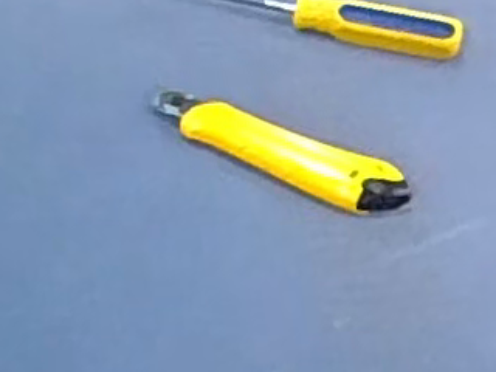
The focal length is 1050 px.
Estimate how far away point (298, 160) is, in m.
0.608
